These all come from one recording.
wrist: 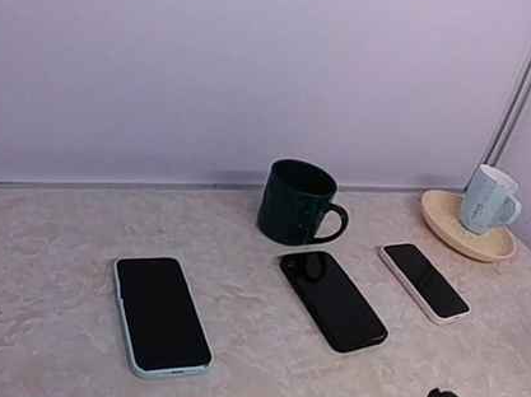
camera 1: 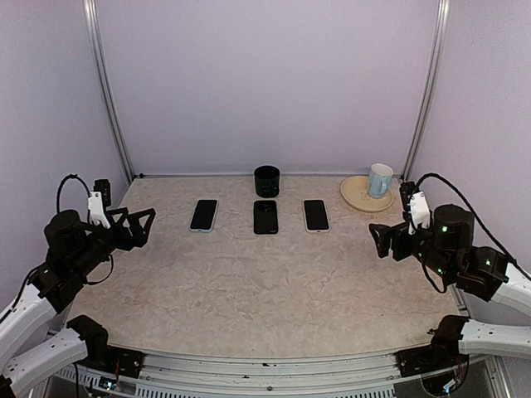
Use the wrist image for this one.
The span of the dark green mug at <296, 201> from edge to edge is 113 mm.
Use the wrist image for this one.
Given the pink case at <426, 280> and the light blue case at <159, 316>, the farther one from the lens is the pink case.
